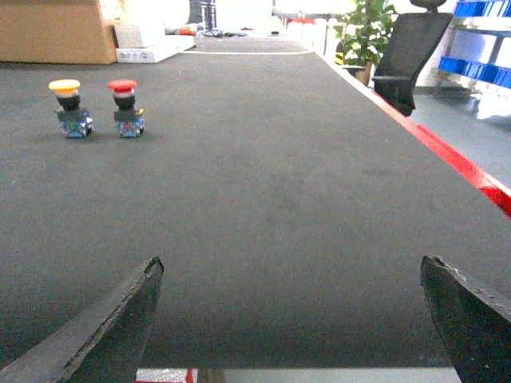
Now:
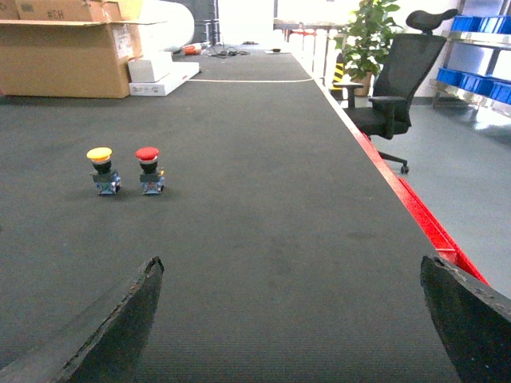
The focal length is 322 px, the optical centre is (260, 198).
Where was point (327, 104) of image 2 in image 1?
[330, 70]
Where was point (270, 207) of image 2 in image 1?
[268, 148]
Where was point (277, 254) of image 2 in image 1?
[278, 190]
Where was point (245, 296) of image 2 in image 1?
[237, 231]
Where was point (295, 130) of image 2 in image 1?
[296, 88]
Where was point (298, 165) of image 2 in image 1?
[300, 115]
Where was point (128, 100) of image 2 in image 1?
[115, 66]
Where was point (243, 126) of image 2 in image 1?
[238, 85]
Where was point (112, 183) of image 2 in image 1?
[82, 124]
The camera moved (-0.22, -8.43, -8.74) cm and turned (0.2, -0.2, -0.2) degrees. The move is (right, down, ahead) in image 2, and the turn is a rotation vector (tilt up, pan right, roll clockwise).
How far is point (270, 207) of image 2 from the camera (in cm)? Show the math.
Match in image 1: (268, 148)
Lens distortion: small
Corrected for the turn = (268, 148) rotated by (-0.2, 0.2, 0.2) degrees = (269, 149)
Shift in y = 149 - 207 = -58 px
Pixels from centre = 149 - 198 = -49 px
Depth = (focal length * move down - pixels from centre * move ahead) / shift = (322 * (-8.43) - (-49) * (-8.74)) / (-58) = (-2714.46 - 428.26) / (-58) = -3142.72 / (-58) = 54.2 cm
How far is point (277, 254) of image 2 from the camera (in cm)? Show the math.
Match in image 1: (278, 190)
Lens distortion: small
Corrected for the turn = (278, 190) rotated by (-0.2, 0.2, 0.2) degrees = (279, 191)
Shift in y = 191 - 254 = -63 px
Pixels from centre = 191 - 198 = -7 px
Depth = (focal length * move down - pixels from centre * move ahead) / shift = (322 * (-8.43) - (-7) * (-8.74)) / (-63) = (-2714.46 - 61.18) / (-63) = -2775.64 / (-63) = 44.1 cm
